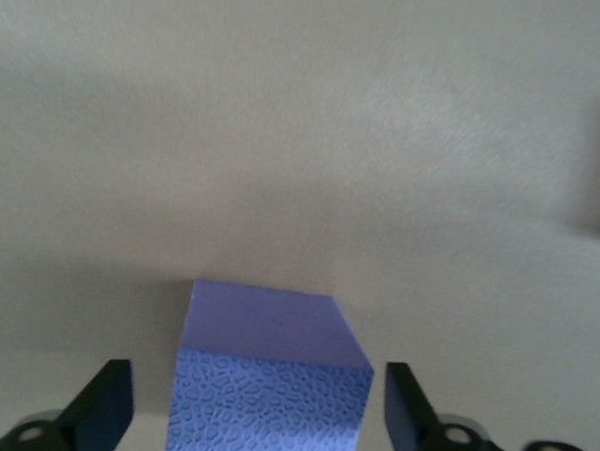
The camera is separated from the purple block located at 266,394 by 0.13 meters.
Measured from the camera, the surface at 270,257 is 0.19 meters away.
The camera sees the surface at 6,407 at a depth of 0.18 meters.
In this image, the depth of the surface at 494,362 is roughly 0.21 meters.
